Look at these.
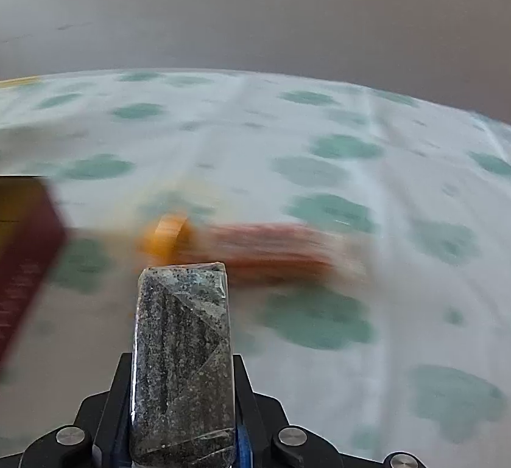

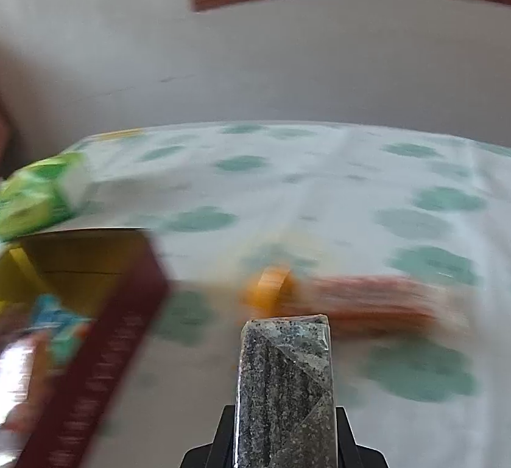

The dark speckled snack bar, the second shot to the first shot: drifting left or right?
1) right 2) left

2

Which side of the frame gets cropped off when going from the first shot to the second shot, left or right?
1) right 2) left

1

